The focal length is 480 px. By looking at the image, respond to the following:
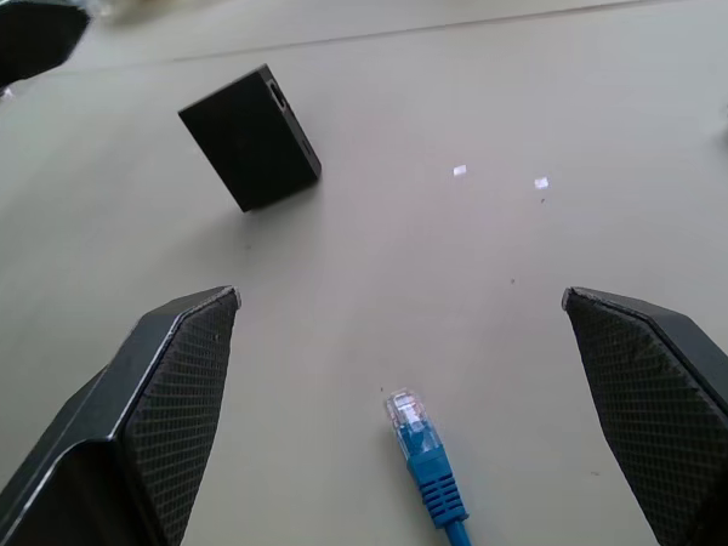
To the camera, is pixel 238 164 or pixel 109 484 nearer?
pixel 109 484

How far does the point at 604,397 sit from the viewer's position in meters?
0.09

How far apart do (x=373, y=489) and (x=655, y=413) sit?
4.26 inches

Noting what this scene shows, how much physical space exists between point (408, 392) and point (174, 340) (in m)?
0.11

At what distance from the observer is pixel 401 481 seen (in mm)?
153

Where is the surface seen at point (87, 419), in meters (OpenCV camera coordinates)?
(-0.034, 0.018, 0.057)

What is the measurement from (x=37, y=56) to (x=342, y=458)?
7.86 inches

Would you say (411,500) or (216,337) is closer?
(216,337)

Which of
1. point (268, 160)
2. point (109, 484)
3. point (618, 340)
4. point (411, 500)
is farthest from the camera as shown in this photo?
point (268, 160)

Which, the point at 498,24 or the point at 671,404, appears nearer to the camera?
the point at 671,404

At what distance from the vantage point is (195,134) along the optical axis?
0.766 ft

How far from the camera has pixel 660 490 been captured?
0.07 metres

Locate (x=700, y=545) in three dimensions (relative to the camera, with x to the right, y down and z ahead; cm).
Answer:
(4.4, 3.6, 6.2)

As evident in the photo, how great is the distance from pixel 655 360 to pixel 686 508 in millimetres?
20

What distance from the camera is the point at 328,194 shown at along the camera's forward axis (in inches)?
9.83

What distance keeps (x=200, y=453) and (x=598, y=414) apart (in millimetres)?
71

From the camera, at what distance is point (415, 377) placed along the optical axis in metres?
0.17

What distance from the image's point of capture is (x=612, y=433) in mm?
83

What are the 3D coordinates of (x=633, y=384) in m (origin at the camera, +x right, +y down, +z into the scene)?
(0.043, 0.018, 0.076)

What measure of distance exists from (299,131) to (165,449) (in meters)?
0.21

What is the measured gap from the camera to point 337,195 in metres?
0.25

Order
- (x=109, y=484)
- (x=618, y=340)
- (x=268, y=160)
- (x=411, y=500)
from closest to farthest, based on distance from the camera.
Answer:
(x=109, y=484) < (x=618, y=340) < (x=411, y=500) < (x=268, y=160)

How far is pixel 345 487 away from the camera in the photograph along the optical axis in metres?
0.16
